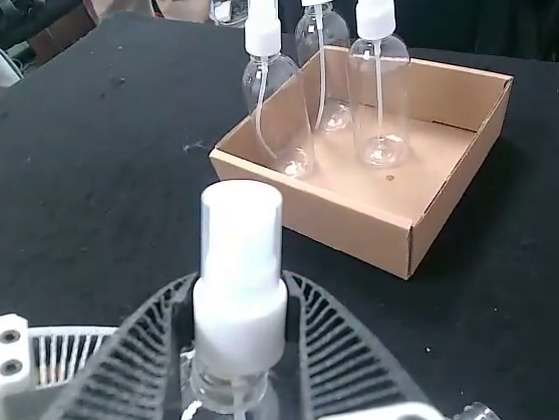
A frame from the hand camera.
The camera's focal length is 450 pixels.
1. What's the camera's distance to the box at 422,216, in metres? Tell me briefly.
The z-distance from the camera to the box at 422,216 is 0.238m.
2. Quick check: how far is pixel 100,273 from the box at 422,216, in metres? Tell me briefly.
Taking depth into account, pixel 100,273 and the box at 422,216 are 0.216m apart.
3. Check which of pixel 161,198 and pixel 225,115 is farther from the camera. Tell me briefly.
Out of pixel 161,198 and pixel 225,115, the one further from the camera is pixel 225,115.
4. Which would the camera see as farther away: pixel 156,273 or pixel 88,192? Tell me briefly.
Comparing how far pixel 156,273 and pixel 88,192 are from the camera, the farther is pixel 88,192.
